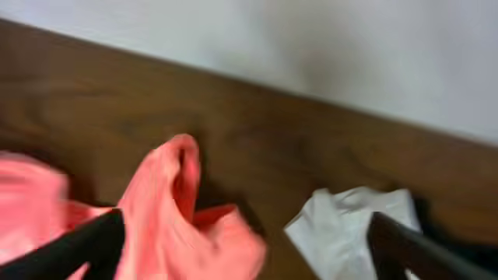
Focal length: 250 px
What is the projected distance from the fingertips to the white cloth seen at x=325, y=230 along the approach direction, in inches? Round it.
Approx. 6 inches.
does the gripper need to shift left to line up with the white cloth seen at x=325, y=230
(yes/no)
No.
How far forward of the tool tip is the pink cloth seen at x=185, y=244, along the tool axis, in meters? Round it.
Approximately 0.11 meters.
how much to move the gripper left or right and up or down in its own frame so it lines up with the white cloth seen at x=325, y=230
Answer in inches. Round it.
4 inches to the right; 6 inches down.
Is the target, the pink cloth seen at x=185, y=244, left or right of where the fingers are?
Left.
